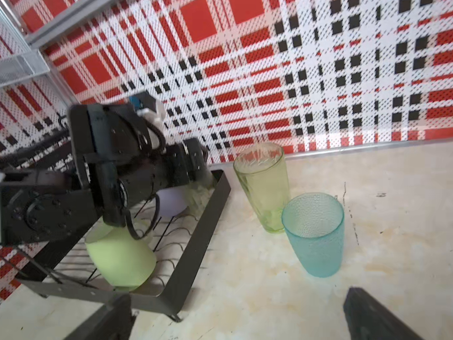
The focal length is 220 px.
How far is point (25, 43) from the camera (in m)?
0.639
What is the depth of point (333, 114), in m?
0.552
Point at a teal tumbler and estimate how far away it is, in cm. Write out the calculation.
Location: (321, 255)
Edges: (313, 193), (313, 275)
Size in pixels = 275 - 193 = 82 px
Physical size ≈ 11.1 cm
Depth = focal length * physical size / size in pixels = 220 * 11.1 / 82 = 29.8 cm
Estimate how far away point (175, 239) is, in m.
0.467
